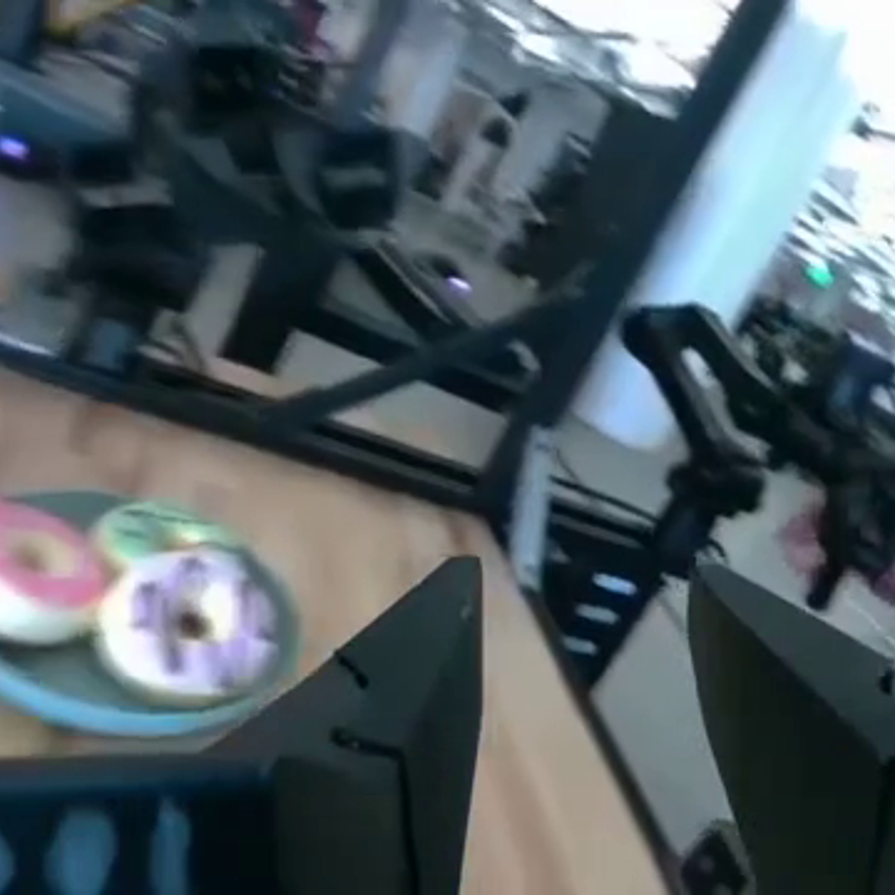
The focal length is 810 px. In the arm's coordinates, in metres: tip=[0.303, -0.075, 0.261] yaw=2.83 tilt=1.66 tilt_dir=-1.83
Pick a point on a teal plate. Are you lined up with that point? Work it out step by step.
Teal plate: pixel (50, 682)
Spot straight below the gripper: below the picture
Gap right in the picture ≈ -0.131 m
Gap up in the picture ≈ 0.202 m
Picture right, in the arm's axes = (cos(yaw), sin(yaw)) = (cos(2.83), sin(2.83)) = (-0.952, 0.307)
Picture up, in the arm's axes = (-sin(yaw), cos(yaw)) = (-0.307, -0.952)
Move = gap right × picture right + gap up × picture up = -0.131 × (-0.952, 0.307) + 0.202 × (-0.307, -0.952) = (0.063, -0.233) m
Target = tip + move = (0.303, -0.075) + (0.063, -0.233) = (0.366, -0.308) m
Distance to move = √(0.063² + (-0.233)²) = 0.241 m
Lined up (within 0.02 m)? 0.241 ≥ 0.02, so no
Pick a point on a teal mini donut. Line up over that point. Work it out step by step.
Teal mini donut: pixel (145, 530)
Spot straight below the gripper: below the picture
Gap right in the picture ≈ -0.143 m
Gap up in the picture ≈ 0.283 m
Picture right, in the arm's axes = (cos(yaw), sin(yaw)) = (cos(2.83), sin(2.83)) = (-0.952, 0.307)
Picture up, in the arm's axes = (-sin(yaw), cos(yaw)) = (-0.307, -0.952)
Move = gap right × picture right + gap up × picture up = -0.143 × (-0.952, 0.307) + 0.283 × (-0.307, -0.952) = (0.049, -0.313) m
Target = tip + move = (0.303, -0.075) + (0.049, -0.313) = (0.352, -0.388) m
Distance to move = √(0.049² + (-0.313)²) = 0.317 m
Lined up before moving (within 0.02 m)? 0.317 ≥ 0.02, so no
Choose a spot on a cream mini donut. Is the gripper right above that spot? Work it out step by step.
Cream mini donut: pixel (6, 560)
Spot straight below the gripper: below the picture
Gap right in the picture ≈ -0.171 m
Gap up in the picture ≈ 0.215 m
Picture right, in the arm's axes = (cos(yaw), sin(yaw)) = (cos(2.83), sin(2.83)) = (-0.952, 0.307)
Picture up, in the arm's axes = (-sin(yaw), cos(yaw)) = (-0.307, -0.952)
Move = gap right × picture right + gap up × picture up = -0.171 × (-0.952, 0.307) + 0.215 × (-0.307, -0.952) = (0.097, -0.257) m
Target = tip + move = (0.303, -0.075) + (0.097, -0.257) = (0.400, -0.332) m
Distance to move = √(0.097² + (-0.257)²) = 0.275 m
Lined up (within 0.02 m)? 0.275 ≥ 0.02, so no
